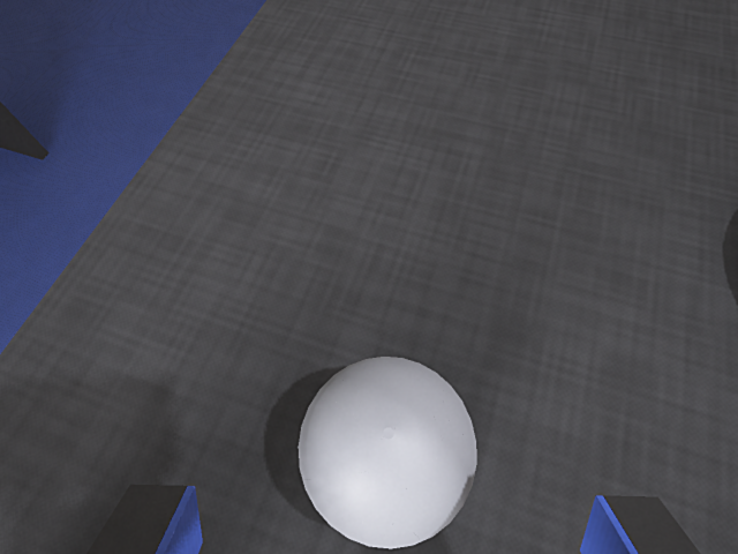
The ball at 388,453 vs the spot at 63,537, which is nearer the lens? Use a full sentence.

Between the ball at 388,453 and the spot at 63,537, the lens is nearest to the ball at 388,453.

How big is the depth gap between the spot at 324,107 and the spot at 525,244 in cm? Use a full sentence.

From the viewpoint, the spot at 324,107 is farther than the spot at 525,244 by approximately 5 centimetres.

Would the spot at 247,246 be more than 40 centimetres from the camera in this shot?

no

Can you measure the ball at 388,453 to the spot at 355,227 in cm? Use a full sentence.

In the real scene, the ball at 388,453 and the spot at 355,227 are separated by 14 centimetres, point to point.

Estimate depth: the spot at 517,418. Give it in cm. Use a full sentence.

Along the camera's viewing axis, the spot at 517,418 is 20 centimetres out.

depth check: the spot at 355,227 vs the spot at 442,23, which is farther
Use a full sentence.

Between the spot at 442,23 and the spot at 355,227, the one that lies farther from the camera is the spot at 442,23.

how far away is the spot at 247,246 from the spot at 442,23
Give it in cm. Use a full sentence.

In the real scene, the spot at 442,23 and the spot at 247,246 are separated by 23 centimetres, point to point.

